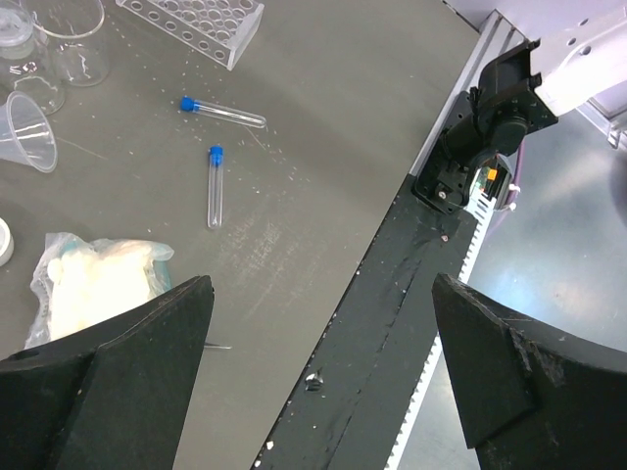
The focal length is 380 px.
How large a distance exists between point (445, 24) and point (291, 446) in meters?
0.612

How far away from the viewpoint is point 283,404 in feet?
1.148

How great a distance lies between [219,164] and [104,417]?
0.334 meters

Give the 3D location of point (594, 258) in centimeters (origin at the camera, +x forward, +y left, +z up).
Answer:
(56.2, -40.9, -3.3)

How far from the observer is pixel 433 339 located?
0.422 m

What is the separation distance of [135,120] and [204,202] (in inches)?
4.08

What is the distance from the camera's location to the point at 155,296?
32.1cm

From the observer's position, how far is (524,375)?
0.264 ft

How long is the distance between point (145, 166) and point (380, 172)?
0.260 m

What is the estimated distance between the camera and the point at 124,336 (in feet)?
0.285

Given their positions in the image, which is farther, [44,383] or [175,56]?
[175,56]

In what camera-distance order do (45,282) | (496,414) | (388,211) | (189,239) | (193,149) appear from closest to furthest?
(496,414), (45,282), (189,239), (193,149), (388,211)

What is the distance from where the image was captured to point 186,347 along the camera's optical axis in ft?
0.400

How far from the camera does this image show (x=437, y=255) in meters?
0.456

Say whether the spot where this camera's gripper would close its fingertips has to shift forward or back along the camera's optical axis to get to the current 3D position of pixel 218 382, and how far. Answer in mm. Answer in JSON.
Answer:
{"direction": "forward", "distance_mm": 186}

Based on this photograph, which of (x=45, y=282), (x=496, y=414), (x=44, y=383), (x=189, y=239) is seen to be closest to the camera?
(x=44, y=383)

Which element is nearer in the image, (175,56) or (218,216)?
(218,216)

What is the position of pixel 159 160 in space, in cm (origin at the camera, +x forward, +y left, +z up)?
(36.9, 15.4, 7.3)

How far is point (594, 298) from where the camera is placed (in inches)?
21.17

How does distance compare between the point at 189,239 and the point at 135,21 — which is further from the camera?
the point at 135,21

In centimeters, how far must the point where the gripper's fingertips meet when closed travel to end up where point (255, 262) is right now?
23.6

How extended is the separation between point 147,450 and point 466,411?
89 millimetres

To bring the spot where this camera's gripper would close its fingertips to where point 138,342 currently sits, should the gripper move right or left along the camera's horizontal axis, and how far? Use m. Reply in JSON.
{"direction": "left", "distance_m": 0.044}

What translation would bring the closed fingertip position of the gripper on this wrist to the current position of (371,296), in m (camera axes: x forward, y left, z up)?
(0.262, -0.056, -0.046)

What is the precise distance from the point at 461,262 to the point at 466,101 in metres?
0.242

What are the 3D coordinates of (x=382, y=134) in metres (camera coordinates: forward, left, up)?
(0.479, -0.080, 0.127)

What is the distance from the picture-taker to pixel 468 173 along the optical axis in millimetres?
493
